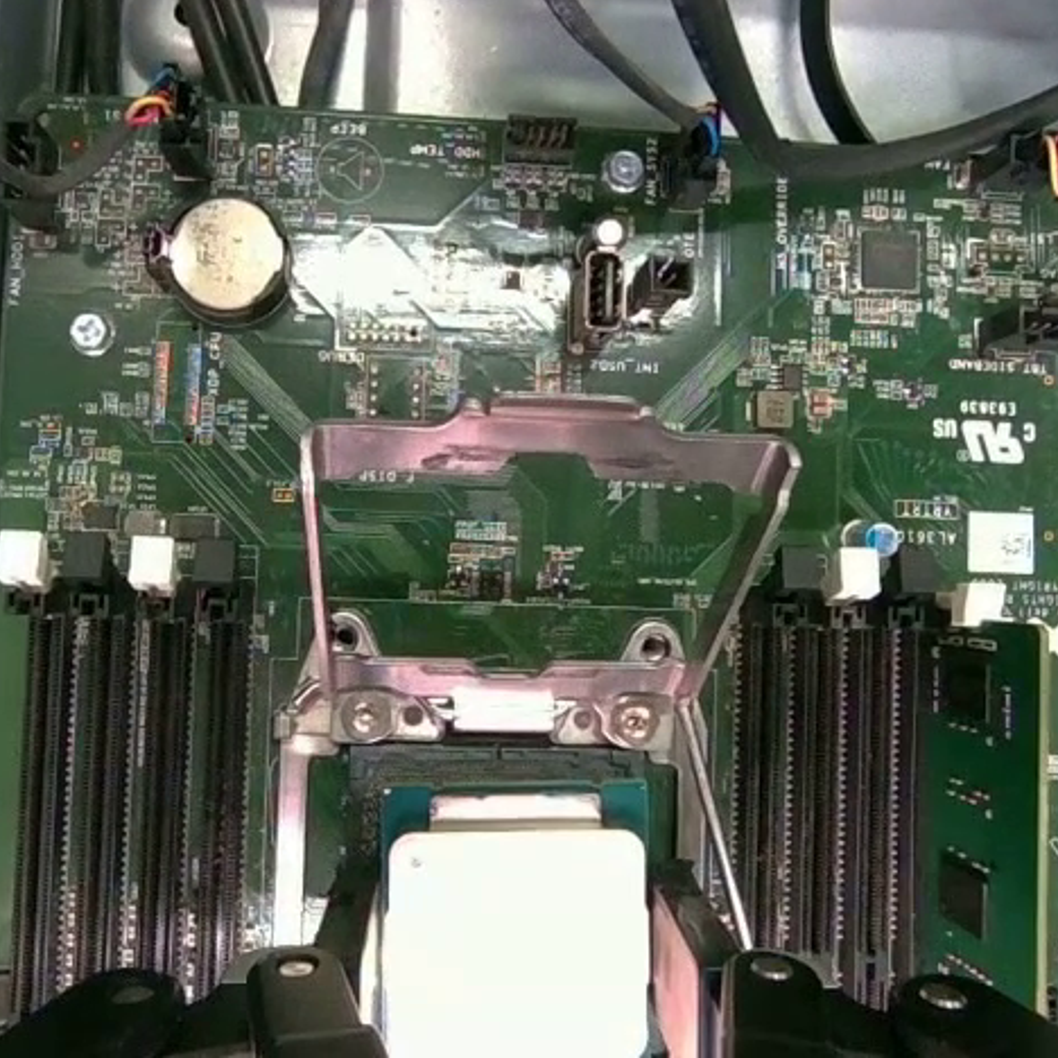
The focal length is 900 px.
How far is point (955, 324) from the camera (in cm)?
16.9
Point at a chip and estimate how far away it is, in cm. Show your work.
Pixel: (887, 249)
Endpoints: (889, 231), (889, 290)
Apparent span = 290 − 231 = 59 px
Real span ≈ 1.1 cm
Distance from the camera = focal length × real span / apparent span = 900 × 1.1 / 59 = 16.8 cm
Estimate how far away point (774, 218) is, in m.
0.168
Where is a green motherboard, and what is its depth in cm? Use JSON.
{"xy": [952, 796], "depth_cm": 15.0}
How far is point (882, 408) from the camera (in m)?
0.167
